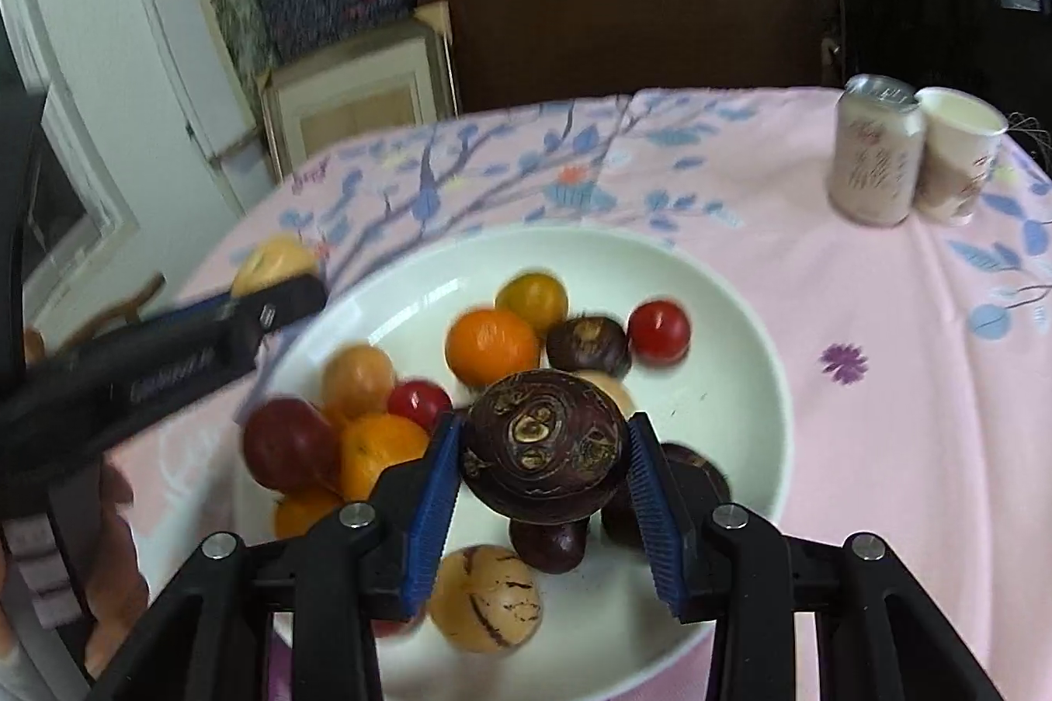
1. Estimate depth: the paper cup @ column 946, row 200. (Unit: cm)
About 24.2 cm
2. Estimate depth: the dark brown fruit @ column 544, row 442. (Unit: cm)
About 10.4 cm
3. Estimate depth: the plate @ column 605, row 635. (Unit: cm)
About 13.7 cm
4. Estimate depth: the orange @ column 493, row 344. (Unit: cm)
About 20.8 cm
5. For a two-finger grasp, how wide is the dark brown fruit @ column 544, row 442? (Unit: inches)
About 1.5 in
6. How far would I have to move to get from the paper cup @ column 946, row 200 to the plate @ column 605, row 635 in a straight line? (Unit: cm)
About 33.8 cm
